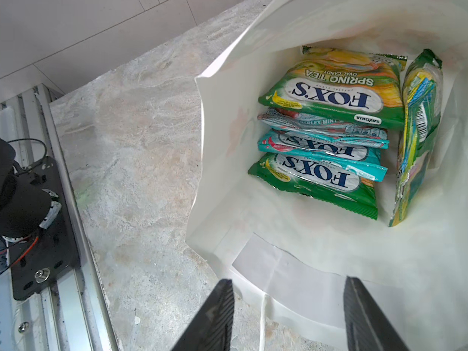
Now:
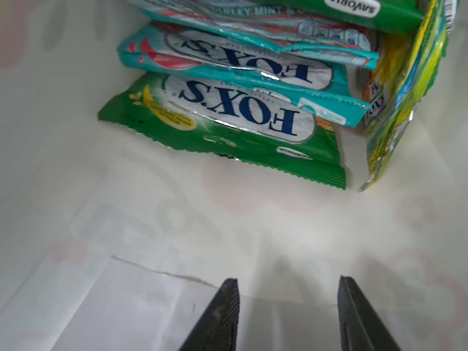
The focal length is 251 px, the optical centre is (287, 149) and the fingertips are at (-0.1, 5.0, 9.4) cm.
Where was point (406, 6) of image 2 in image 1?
[397, 118]
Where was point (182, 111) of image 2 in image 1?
[283, 171]
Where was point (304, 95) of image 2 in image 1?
[348, 163]
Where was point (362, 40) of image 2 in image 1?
[381, 133]
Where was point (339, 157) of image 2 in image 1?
[376, 202]
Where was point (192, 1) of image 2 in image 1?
[292, 120]
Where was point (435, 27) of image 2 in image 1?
[410, 130]
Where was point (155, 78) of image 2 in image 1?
[271, 155]
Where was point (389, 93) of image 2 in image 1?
[401, 164]
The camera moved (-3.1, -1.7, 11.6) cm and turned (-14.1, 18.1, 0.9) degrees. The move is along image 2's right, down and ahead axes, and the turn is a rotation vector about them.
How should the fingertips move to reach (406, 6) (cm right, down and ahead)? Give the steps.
In image 1: (397, 118)
Lens distortion: small
With the camera's turn undone = (397, 118) rotated by (14.1, -18.1, -0.9) degrees = (314, 56)
Disparity in x = 314 − 406 = -92 px
Pixels from centre = 314 − 287 = 27 px
Depth = (focal length × move right − pixels from centre × move ahead) ÷ disparity = (251 × (-3.1) − 27 × 11.6) ÷ (-92) = (-778.1 − 313.2) ÷ (-92) = -1091.3 ÷ (-92) = 11.9 cm
Right of the camera ≈ 5.6 cm
Down from the camera ≈ -6.4 cm
Offset = (right, down, depth) − fingertips = (5.6, -6.4, 11.9) − (-0.1, 5.0, 9.4) = (5.7, -11.4, 2.5) cm
If I closed now, would that point be between the fingertips? no
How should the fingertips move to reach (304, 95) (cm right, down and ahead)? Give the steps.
In image 1: (348, 163)
Lens distortion: small
With the camera's turn undone = (348, 163) rotated by (14.1, -18.1, -0.9) degrees = (267, 100)
Disparity in x = 267 − 304 = -37 px
Pixels from centre = 267 − 287 = -20 px
Depth = (focal length × move right − pixels from centre × move ahead) ÷ disparity = (251 × (-3.1) − (-20) × 11.6) ÷ (-37) = (-778.1 − (-232)) ÷ (-37) = -546.1 ÷ (-37) = 14.8 cm
Right of the camera ≈ 1.0 cm
Down from the camera ≈ -2.9 cm
Offset = (right, down, depth) − fingertips = (1.0, -2.9, 14.8) − (-0.1, 5.0, 9.4) = (1.1, -7.9, 5.4) cm
If I closed now, would that point be between the fingertips? no
